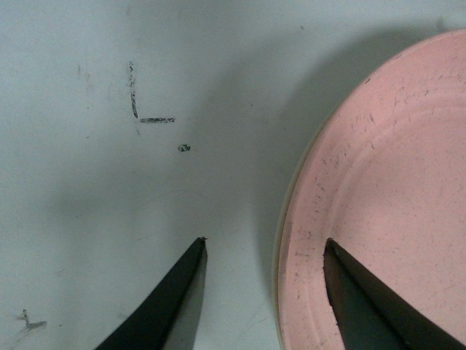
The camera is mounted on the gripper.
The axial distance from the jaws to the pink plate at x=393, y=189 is 58 mm.
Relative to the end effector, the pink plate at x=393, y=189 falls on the right.
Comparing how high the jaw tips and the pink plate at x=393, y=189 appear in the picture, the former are lower.
